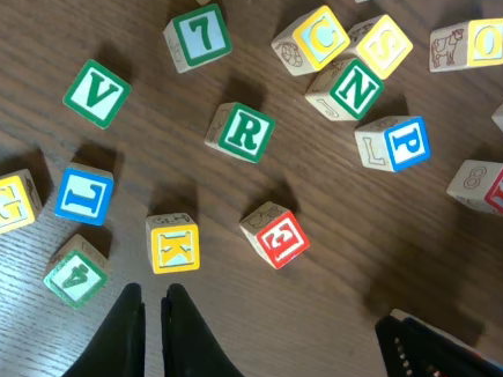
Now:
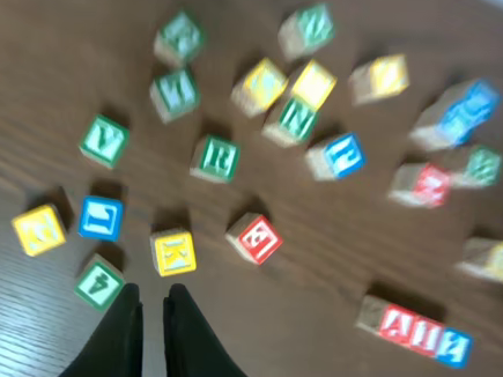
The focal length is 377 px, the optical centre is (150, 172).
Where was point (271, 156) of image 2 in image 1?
[312, 130]
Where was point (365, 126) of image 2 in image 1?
[436, 104]
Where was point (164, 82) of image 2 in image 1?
[185, 23]
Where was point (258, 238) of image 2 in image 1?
[280, 238]
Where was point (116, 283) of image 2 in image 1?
[97, 277]
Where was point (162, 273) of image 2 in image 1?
[157, 270]
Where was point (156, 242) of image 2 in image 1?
[153, 231]
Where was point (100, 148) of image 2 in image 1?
[90, 105]
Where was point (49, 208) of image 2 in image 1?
[18, 178]
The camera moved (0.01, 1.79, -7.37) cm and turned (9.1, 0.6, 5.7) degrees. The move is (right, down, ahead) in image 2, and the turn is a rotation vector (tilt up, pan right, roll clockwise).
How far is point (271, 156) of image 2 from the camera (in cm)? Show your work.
In image 1: (312, 130)
Lens distortion: small
Corrected for the turn = (312, 130) rotated by (-9.1, -0.6, -5.7) degrees = (304, 175)
Disparity in x = 304 - 271 = 33 px
Pixels from centre = 304 - 150 = 154 px
Depth = (focal length * move right - pixels from centre * move ahead) / disparity = (377 * 0.01 - 154 * (-7.37)) / 33 = (3.77 - (-1134.98)) / 33 = 1138.75 / 33 = 34.5 cm
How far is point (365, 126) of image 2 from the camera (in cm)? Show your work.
In image 1: (436, 104)
Lens distortion: small
Corrected for the turn = (436, 104) rotated by (-9.1, -0.6, -5.7) degrees = (419, 138)
Disparity in x = 419 - 365 = 54 px
Pixels from centre = 419 - 150 = 269 px
Depth = (focal length * move right - pixels from centre * move ahead) / disparity = (377 * 0.01 - 269 * (-7.37)) / 54 = (3.77 - (-1982.53)) / 54 = 1986.3 / 54 = 36.8 cm
